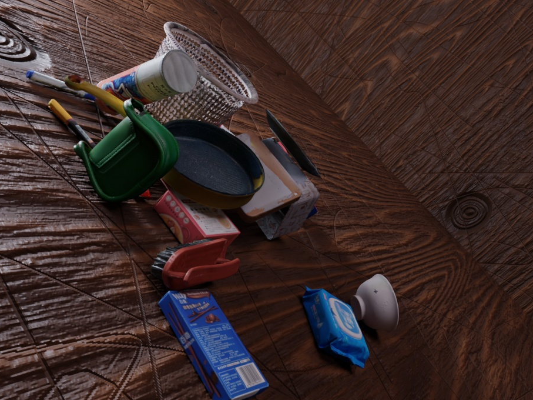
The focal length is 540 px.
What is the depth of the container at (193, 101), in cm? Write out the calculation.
Edges: (155, 104), (228, 104)
Physical size across the line of sight ≈ 16.4 cm
Size in the image = 228 − 155 = 73 px
Depth = focal length × physical size ÷ size in the image = 540 × 16.4 ÷ 73 = 121.3 cm
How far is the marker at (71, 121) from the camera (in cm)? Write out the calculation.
Edges: (49, 100), (94, 146)
Physical size across the line of sight ≈ 10.3 cm
Size in the image = √((94 − 49)² + (146 − 100)²) = 64 px
Depth = focal length × physical size ÷ size in the image = 540 × 10.3 ÷ 64 = 86.9 cm
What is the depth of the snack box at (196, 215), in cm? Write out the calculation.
Edges: (155, 203), (233, 241)
Physical size across the line of sight ≈ 14.3 cm
Size in the image = √((233 − 155)² + (241 − 203)²) = 87 px
Depth = focal length × physical size ÷ size in the image = 540 × 14.3 ÷ 87 = 88.8 cm
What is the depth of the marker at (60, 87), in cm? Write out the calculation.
Edges: (25, 73), (94, 97)
Physical size across the line of sight ≈ 12.8 cm
Size in the image = √((94 − 25)² + (97 − 73)²) = 73 px
Depth = focal length × physical size ÷ size in the image = 540 × 12.8 ÷ 73 = 94.7 cm
